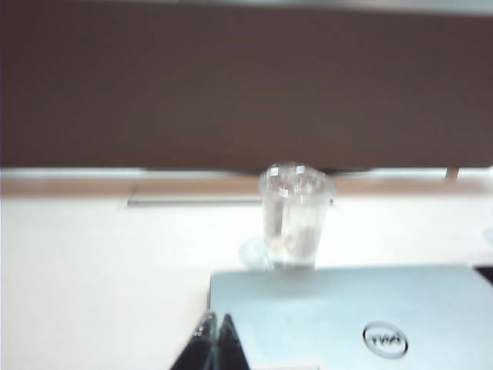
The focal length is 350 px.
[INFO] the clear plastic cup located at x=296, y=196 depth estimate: 0.387 metres.
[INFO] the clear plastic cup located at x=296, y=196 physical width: 0.072 metres.
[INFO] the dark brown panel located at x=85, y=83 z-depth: 0.642 metres.
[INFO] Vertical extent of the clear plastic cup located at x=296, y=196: 0.128 metres.
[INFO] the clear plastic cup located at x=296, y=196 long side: 0.129 metres.
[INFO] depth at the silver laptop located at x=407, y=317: 0.356 metres.
